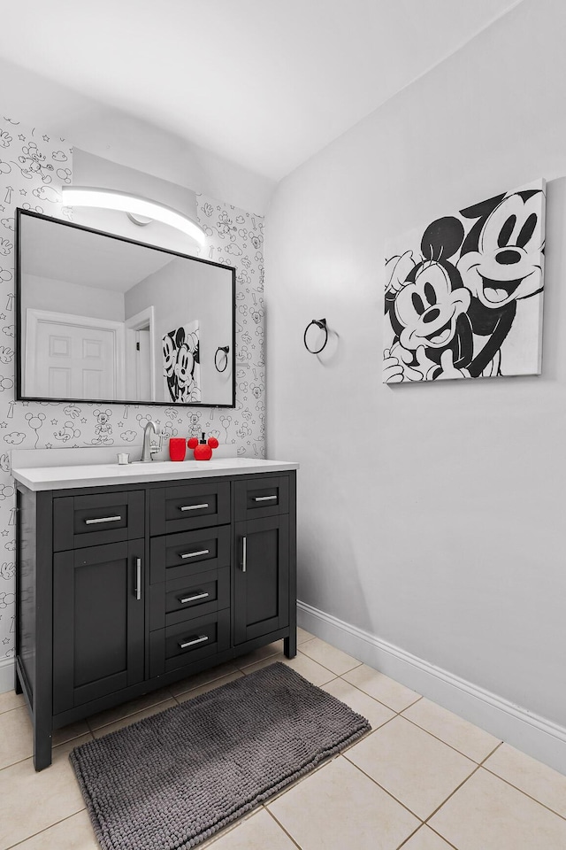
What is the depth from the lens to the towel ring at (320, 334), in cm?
236.5
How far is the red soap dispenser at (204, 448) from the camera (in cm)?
239.3
